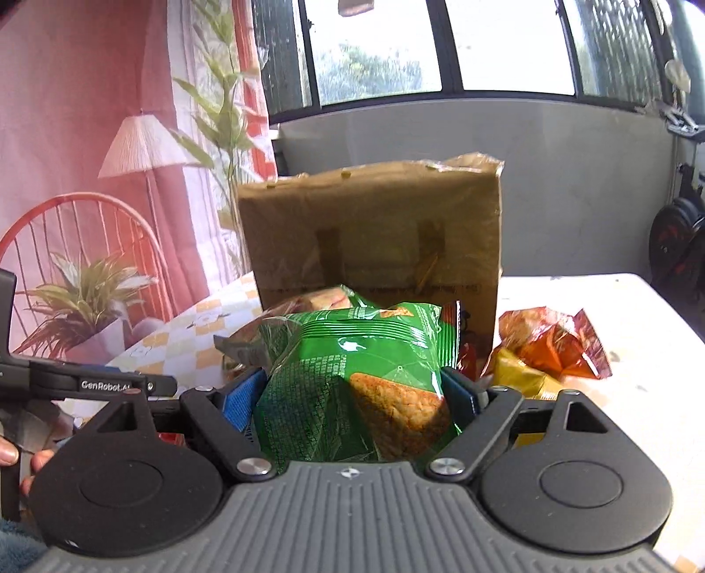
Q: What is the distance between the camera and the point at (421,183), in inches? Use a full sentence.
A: The distance between the camera and the point at (421,183) comes out to 11.8 in.
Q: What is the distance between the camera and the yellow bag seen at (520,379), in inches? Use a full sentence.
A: The distance between the camera and the yellow bag seen at (520,379) comes out to 9.8 in.
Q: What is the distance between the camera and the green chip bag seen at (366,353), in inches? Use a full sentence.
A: The distance between the camera and the green chip bag seen at (366,353) comes out to 4.4 in.
